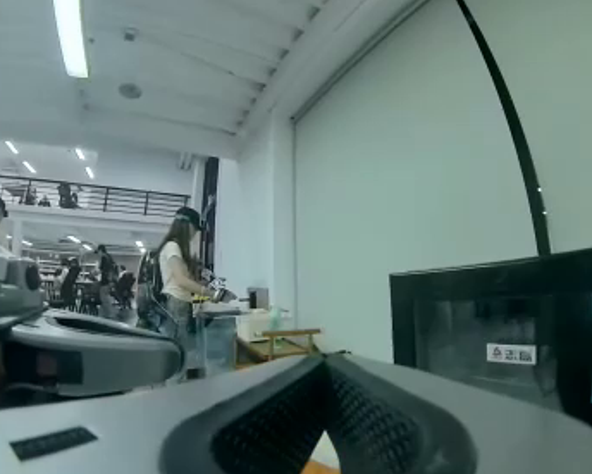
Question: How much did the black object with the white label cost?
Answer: Can't tell from the photo.

Question: Find the distance between the spot at (123, 247) and the point near (556, 323). Roughly is fine. Use a full sentence.
Answer: The actual distance between the spot at (123, 247) and the point near (556, 323) is close to 7.6 m.

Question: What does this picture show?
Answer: It shows a gripper's-eye view of a big indoor workspace, with a person in a cap standing at a table and other people farther back.

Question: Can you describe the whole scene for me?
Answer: A camera looks out over dark, textured gripper fingers in a large, bright indoor space with white walls and ceiling lights. A person with long hair, a dark cap and a light top stands at a table on the left, while a black box-like object with a white label sits on the right. In the background there are more people and an upper level with a railing.

